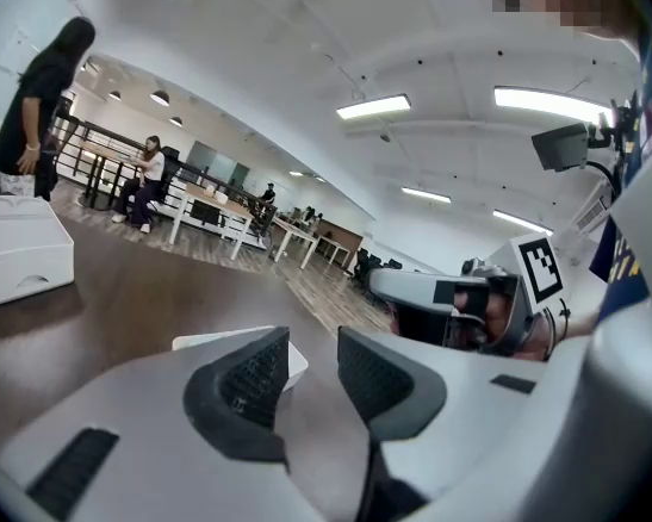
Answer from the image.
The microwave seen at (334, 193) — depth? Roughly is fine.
I can't tell, because I don't see any microwave.
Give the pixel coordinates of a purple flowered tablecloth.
This image doesn't seem to have a purple flowered tablecloth in it.
